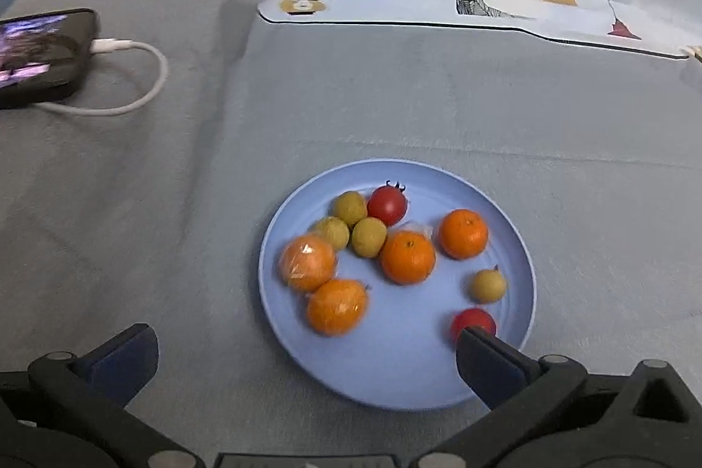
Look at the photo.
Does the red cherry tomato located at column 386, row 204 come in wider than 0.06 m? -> nope
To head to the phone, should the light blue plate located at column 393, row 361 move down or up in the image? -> up
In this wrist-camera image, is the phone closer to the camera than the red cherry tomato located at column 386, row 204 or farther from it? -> closer
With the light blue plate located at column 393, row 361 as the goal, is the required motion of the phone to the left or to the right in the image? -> right
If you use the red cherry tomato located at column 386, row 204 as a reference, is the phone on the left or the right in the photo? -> left
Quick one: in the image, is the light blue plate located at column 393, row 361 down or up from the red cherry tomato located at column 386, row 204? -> down
